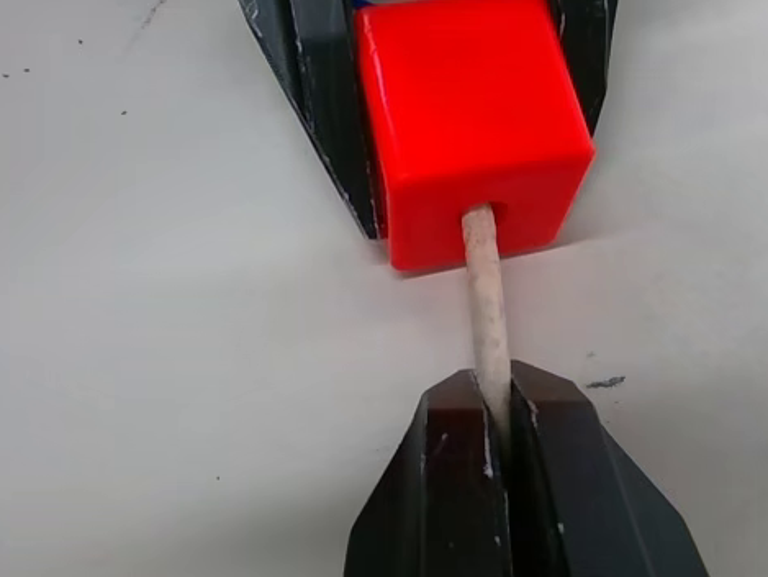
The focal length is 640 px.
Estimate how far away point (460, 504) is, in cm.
6.6
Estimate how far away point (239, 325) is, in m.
0.10
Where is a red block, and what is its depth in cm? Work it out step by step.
Pixel: (478, 123)
Edge pixels: (375, 142), (578, 109)
Apparent span = sqrt((578 - 375)^2 + (142 - 109)^2) = 206 px
True span ≈ 2.9 cm
Distance from the camera = focal length * true span / apparent span = 640 * 2.9 / 206 = 9.0 cm
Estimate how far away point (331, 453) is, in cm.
9.7
